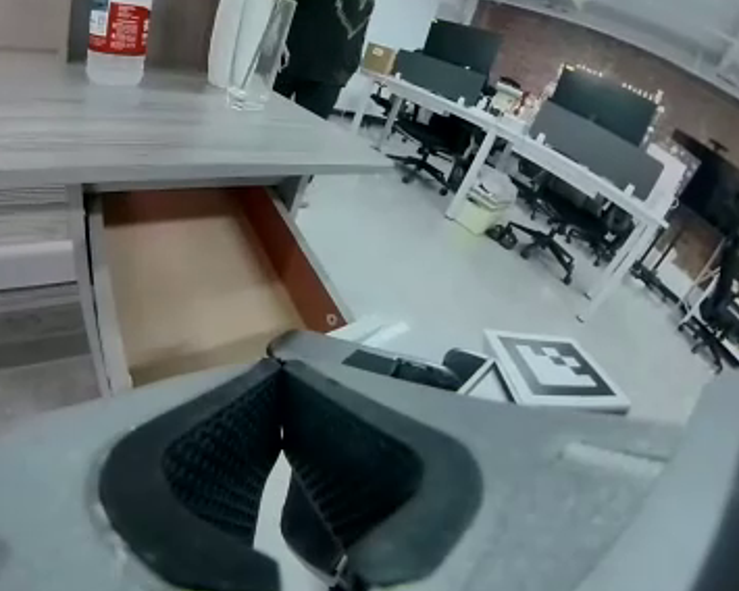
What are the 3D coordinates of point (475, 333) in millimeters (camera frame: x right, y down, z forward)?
(480, 181, 1492)

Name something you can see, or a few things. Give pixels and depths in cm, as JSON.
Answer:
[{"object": "open drawer", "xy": [190, 273], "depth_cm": 26.9}]

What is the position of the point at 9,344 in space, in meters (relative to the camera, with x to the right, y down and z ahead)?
(-0.579, 0.133, 0.323)

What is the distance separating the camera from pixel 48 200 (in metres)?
0.13

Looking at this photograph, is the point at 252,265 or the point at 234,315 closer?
the point at 234,315

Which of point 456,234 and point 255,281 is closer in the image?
point 255,281

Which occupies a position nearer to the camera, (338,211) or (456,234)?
(338,211)

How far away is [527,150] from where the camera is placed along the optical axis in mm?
1864

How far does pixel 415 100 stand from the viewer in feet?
7.29

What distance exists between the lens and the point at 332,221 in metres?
1.65

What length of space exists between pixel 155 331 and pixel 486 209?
2.38 metres

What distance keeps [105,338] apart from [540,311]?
2140mm

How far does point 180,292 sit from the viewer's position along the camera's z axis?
25.6 centimetres

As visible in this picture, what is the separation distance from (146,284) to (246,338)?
106 mm

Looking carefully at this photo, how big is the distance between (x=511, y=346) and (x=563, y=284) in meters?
2.65

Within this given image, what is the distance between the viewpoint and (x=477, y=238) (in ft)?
7.72

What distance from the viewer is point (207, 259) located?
28.4cm

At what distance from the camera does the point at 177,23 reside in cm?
32.9
